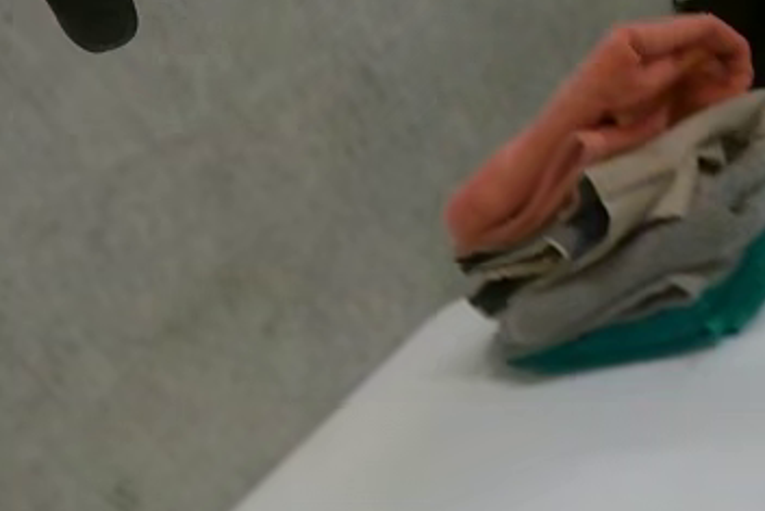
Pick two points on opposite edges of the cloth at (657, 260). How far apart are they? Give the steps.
Real size ≈ 5.6 cm
Edges: (639, 231), (684, 303)
Size in pixels = √((684 - 639)² + (303 - 231)²) = 85 px
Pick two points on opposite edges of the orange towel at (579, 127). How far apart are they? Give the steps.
Real size ≈ 24.5 cm
Edges: (446, 218), (729, 26)
Size in pixels = √((729 - 446)² + (218 - 26)²) = 342 px
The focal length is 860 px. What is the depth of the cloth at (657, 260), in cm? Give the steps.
Depth = focal length · real size / size in pixels = 860 · 5.6 / 85 = 56.7 cm
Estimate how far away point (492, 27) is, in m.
1.196
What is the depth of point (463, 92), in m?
1.115
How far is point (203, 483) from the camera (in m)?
0.721
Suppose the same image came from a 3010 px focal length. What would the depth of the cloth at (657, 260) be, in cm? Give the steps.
Depth = focal length · real size / size in pixels = 3010 · 5.6 / 85 = 198.3 cm
